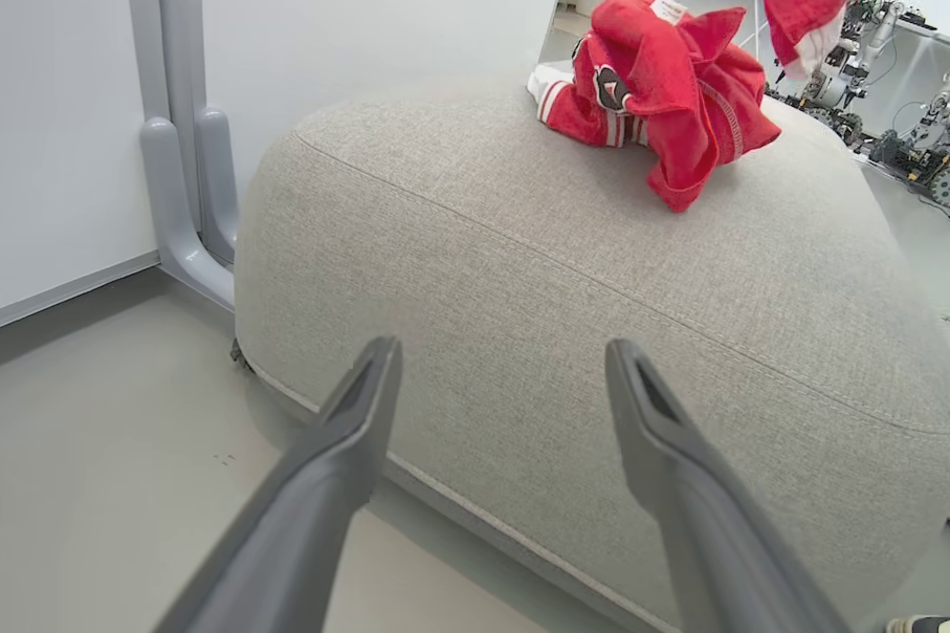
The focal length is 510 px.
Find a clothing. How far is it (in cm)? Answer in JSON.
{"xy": [666, 90], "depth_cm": 29.3}
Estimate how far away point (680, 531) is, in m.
0.071
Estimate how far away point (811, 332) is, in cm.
29.9
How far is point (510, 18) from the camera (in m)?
1.101
